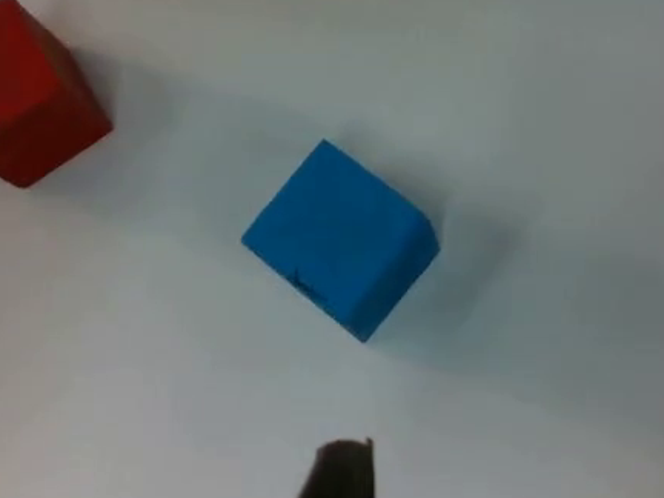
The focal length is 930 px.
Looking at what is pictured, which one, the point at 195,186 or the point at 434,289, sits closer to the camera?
the point at 434,289

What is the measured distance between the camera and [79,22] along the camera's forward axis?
431 millimetres

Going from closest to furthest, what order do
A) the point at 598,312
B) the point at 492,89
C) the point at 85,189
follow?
the point at 598,312 < the point at 492,89 < the point at 85,189

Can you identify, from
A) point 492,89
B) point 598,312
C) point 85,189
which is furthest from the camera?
point 85,189

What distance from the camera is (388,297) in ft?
1.15

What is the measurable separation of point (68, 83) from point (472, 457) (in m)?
0.22

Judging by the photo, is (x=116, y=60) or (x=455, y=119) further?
(x=116, y=60)

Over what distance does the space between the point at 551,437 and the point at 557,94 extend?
137 mm

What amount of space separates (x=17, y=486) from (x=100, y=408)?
0.04m

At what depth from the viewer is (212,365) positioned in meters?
0.38

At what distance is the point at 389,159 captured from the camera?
386 mm

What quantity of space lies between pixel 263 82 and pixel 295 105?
1.8 centimetres

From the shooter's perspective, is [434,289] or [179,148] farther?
[179,148]

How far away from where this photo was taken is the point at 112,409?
0.38m

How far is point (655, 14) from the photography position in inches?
14.85

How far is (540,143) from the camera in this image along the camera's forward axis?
37.4 cm

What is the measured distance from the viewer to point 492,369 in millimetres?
357

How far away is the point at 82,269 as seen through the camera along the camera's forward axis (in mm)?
402

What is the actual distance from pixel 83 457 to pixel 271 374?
0.272ft

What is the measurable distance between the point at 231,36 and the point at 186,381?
15.2 centimetres

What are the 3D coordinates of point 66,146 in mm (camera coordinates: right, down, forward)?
(-113, -44, 405)

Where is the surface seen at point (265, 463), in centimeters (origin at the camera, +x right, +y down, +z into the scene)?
(-2.6, 8.4, 36.6)

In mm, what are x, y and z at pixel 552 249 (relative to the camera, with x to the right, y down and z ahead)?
(86, 0, 363)
